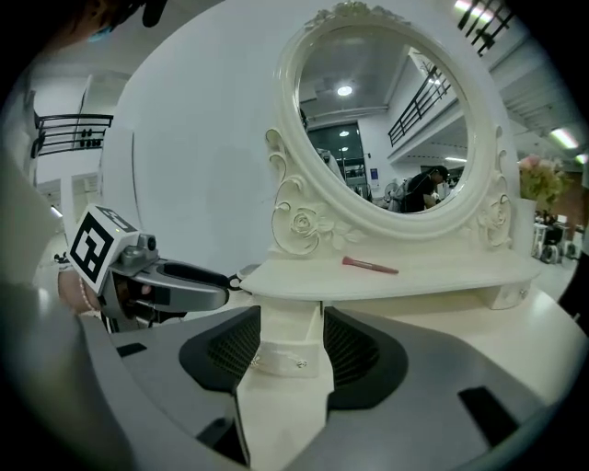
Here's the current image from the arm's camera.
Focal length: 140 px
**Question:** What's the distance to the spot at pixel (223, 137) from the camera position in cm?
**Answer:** 34.7 cm

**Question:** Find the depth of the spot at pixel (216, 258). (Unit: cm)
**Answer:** 49.1 cm

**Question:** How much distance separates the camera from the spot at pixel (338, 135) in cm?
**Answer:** 398.6 cm

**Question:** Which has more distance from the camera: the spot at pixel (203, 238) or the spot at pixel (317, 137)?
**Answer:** the spot at pixel (317, 137)

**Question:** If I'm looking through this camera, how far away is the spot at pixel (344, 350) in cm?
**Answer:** 6.6 cm

